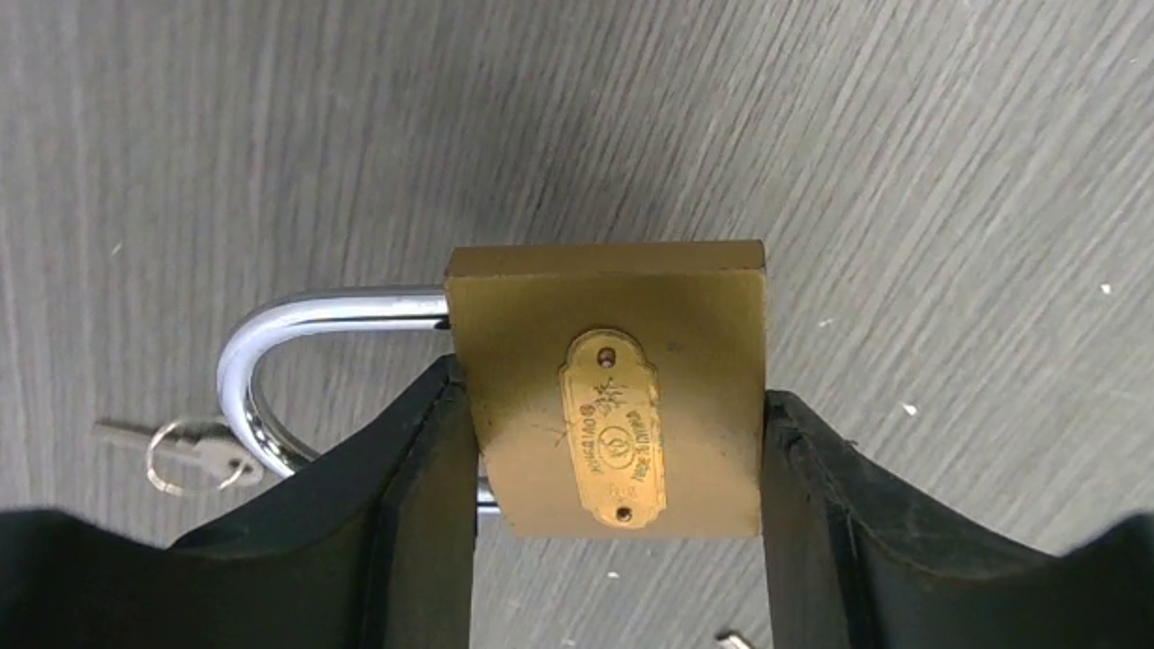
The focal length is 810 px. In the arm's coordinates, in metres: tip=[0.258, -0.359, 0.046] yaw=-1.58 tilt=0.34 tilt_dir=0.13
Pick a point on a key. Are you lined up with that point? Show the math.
Key: pixel (212, 453)
Going straight down, the gripper lands at: (633, 395)
Error right in the image ≈ -0.109 m
Error up in the image ≈ -0.047 m
Image right, in the arm's axes = (cos(yaw), sin(yaw)) = (cos(-1.58), sin(-1.58)) = (-0.009, -1.000)
Image up, in the arm's axes = (-sin(yaw), cos(yaw)) = (1.000, -0.009)
Move = error right × image right + error up × image up = -0.109 × (-0.009, -1.000) + (-0.047) × (1.000, -0.009) = (-0.046, 0.109) m
Target = tip + move = (0.258, -0.359) + (-0.046, 0.109) = (0.212, -0.250) m
Distance to move = √((-0.046)² + 0.109²) = 0.118 m
Lined up (within 0.02 m)? 0.118 ≥ 0.02, so no
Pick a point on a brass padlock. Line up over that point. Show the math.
Brass padlock: pixel (608, 335)
Going straight down, the gripper lands at: (633, 395)
Error right in the image ≈ -0.002 m
Error up in the image ≈ 0.023 m
Image right, in the arm's axes = (cos(yaw), sin(yaw)) = (cos(-1.58), sin(-1.58)) = (-0.009, -1.000)
Image up, in the arm's axes = (-sin(yaw), cos(yaw)) = (1.000, -0.009)
Move = error right × image right + error up × image up = -0.002 × (-0.009, -1.000) + 0.023 × (1.000, -0.009) = (0.023, 0.002) m
Target = tip + move = (0.258, -0.359) + (0.023, 0.002) = (0.281, -0.357) m
Distance to move = √(0.023² + 0.002²) = 0.023 m
Already lined up (within 0.02 m)? 0.023 ≥ 0.02, so no
